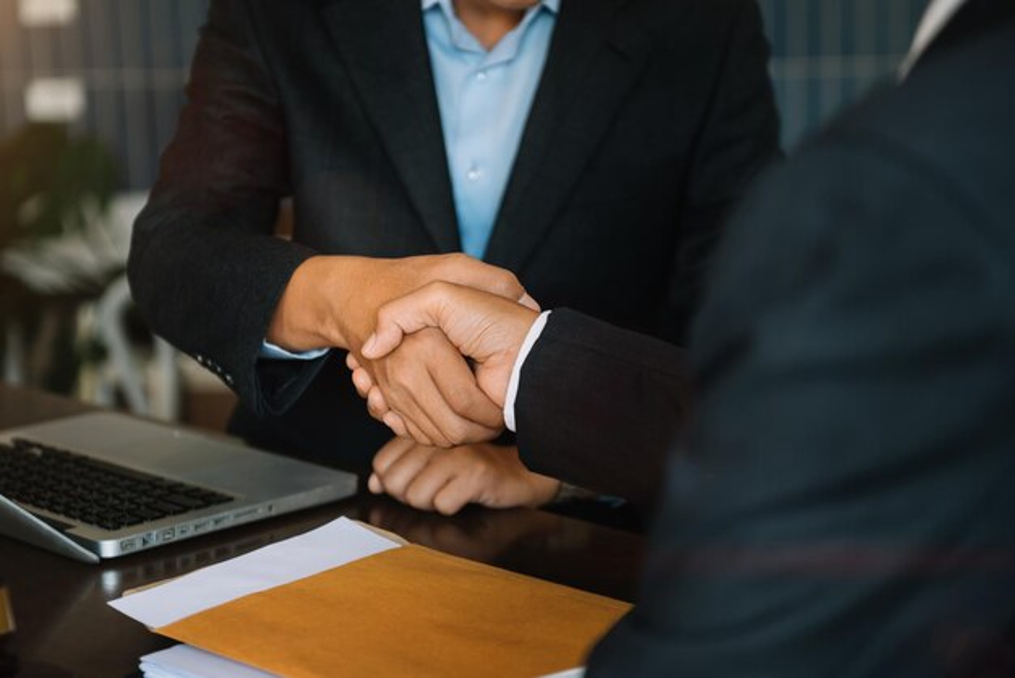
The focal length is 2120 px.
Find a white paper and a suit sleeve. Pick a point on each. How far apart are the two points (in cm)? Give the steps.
White paper: pixel (255, 573), depth ≈ 138.1 cm
Suit sleeve: pixel (600, 406), depth ≈ 140.9 cm
Difference across the image ≈ 25.0 cm
Depth difference = 140.9 − 138.1 = 2.8 cm
Distance = √(difference across the image² + depth difference²) = √(25.0² + 2.8²) = 25.2 cm
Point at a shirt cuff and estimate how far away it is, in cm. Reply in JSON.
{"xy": [518, 369], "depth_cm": 143.1}
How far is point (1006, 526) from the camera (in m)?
0.961
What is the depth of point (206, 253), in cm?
175.9
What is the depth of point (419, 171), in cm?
189.7
